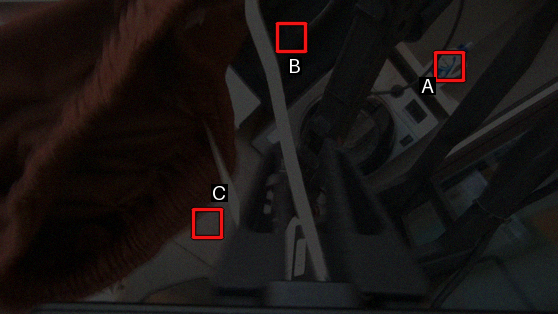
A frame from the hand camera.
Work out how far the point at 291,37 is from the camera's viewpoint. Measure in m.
I'd estimate 0.71 m.
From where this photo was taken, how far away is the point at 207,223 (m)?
Roughly 1.08 m.
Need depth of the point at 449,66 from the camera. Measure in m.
1.49 m, roughly.
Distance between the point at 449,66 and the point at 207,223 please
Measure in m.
That's roughly 1.45 m.
